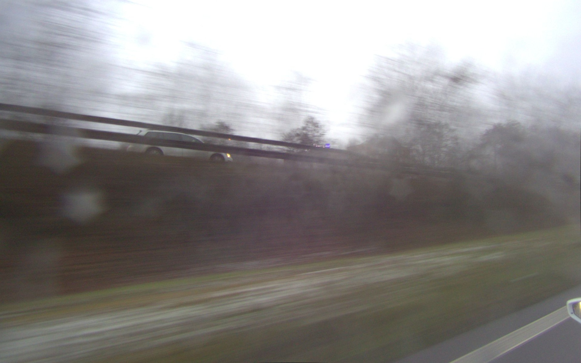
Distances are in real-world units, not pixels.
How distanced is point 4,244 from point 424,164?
45.1 ft

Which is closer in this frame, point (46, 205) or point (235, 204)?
point (46, 205)

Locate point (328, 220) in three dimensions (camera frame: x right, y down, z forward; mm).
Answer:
(1202, 1187, 9905)

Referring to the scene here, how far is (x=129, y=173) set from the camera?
24.1 ft

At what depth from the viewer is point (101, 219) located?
7.04 metres

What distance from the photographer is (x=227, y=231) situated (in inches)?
321

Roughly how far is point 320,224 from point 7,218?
7.81 m

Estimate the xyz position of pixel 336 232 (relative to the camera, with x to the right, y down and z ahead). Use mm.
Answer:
(1401, 1513, 9606)

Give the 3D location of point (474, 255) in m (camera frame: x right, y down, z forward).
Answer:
(3.97, 1.51, 6.52)

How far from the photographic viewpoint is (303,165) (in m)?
10.5

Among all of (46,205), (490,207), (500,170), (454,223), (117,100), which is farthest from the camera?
(490,207)

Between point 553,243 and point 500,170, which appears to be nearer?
point 553,243

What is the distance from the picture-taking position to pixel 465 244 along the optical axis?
7.86 m

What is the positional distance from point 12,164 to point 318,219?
771 cm

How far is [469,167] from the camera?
13.5 meters

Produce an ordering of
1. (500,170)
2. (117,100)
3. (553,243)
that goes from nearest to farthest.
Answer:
(117,100)
(553,243)
(500,170)

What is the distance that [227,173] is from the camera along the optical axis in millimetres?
8777

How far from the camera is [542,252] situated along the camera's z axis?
691 centimetres

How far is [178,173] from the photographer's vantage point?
876 cm

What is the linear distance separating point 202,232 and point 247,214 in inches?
59.3

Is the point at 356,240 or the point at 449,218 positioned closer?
the point at 356,240

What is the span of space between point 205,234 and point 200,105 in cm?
328

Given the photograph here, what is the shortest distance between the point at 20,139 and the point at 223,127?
14.1ft
